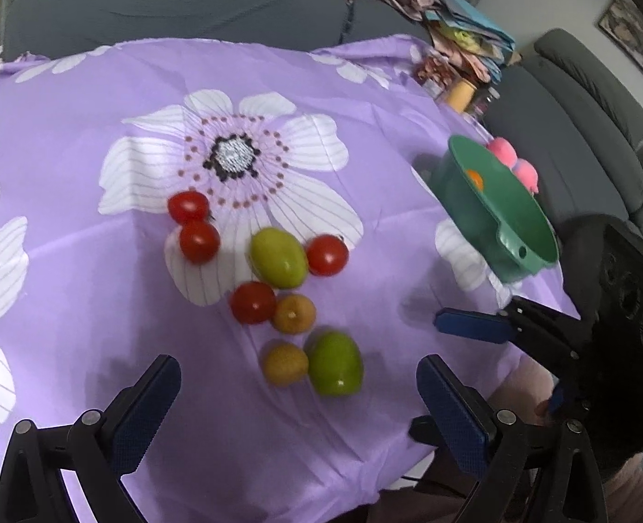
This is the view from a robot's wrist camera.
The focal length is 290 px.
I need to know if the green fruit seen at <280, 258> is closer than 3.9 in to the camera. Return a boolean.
false
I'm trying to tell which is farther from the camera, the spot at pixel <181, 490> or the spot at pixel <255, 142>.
spot at pixel <255, 142>
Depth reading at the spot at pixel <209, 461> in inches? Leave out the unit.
4.1
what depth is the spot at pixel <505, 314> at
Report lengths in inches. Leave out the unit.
6.3
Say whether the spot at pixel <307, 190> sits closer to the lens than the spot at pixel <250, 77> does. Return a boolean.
true
